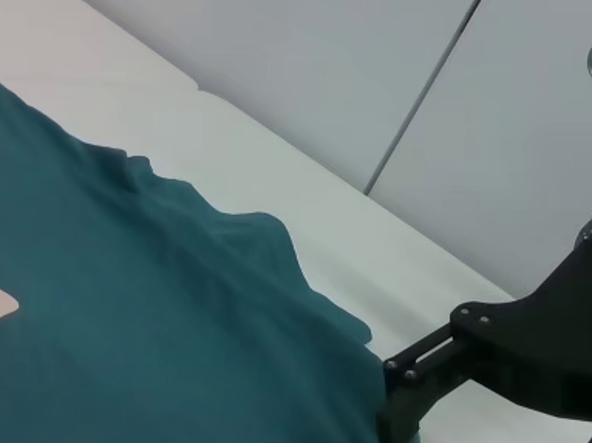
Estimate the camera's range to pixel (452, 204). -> 85 cm, roughly.
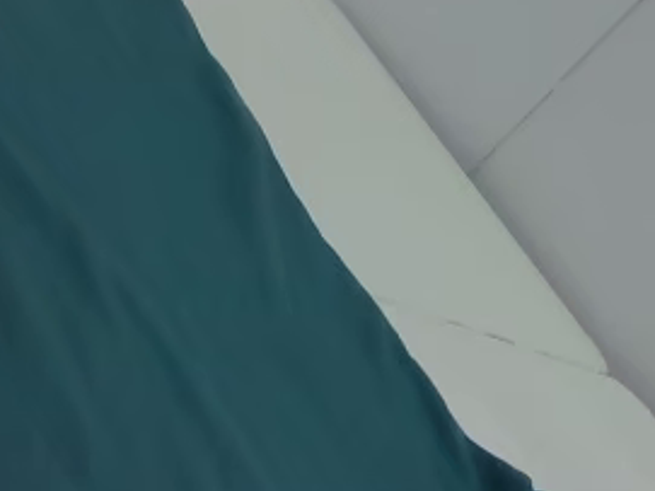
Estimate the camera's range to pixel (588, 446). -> 75 cm, roughly.
